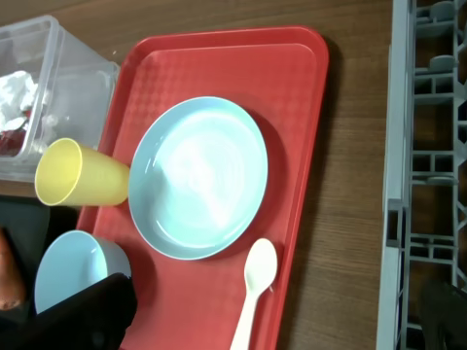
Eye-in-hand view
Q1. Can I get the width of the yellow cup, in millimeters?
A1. 68

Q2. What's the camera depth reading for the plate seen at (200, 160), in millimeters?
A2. 373

